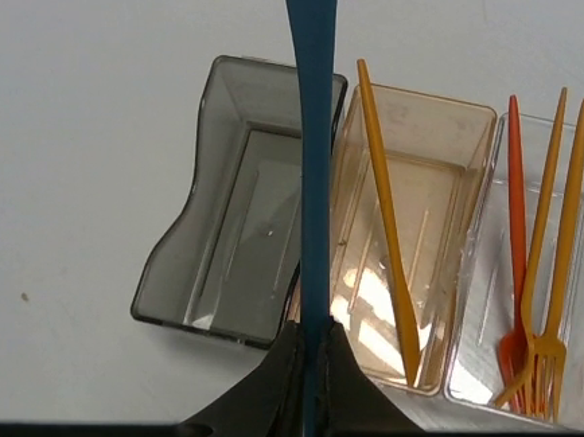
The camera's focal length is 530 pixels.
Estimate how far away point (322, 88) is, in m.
0.120
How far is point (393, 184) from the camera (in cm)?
34.9
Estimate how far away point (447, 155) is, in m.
0.339
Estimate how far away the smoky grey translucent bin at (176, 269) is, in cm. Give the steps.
True span ≈ 16.8 cm
Opposite edges: (200, 333), (279, 64)
Span in pixels = √((279 − 200)² + (333 − 64)²) = 280 px
Depth = focal length × true span / span in pixels = 530 × 16.8 / 280 = 31.8 cm
